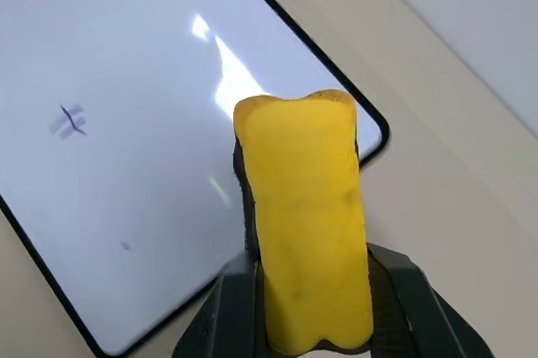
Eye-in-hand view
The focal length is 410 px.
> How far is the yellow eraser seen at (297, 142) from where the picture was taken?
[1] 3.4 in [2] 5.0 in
1
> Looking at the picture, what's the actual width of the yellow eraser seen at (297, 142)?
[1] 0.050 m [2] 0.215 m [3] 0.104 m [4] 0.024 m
4
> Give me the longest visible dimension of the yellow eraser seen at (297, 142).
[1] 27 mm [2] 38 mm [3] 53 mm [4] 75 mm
3
